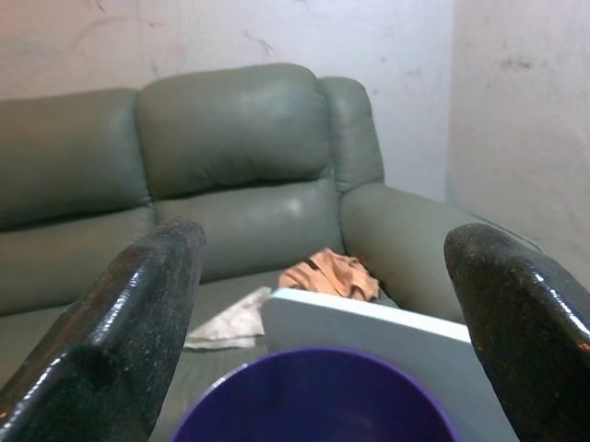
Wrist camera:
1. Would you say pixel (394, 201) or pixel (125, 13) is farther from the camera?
pixel (125, 13)
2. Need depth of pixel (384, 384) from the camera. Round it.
45 centimetres
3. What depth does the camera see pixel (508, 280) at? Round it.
7 centimetres
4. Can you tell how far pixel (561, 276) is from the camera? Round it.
7 centimetres
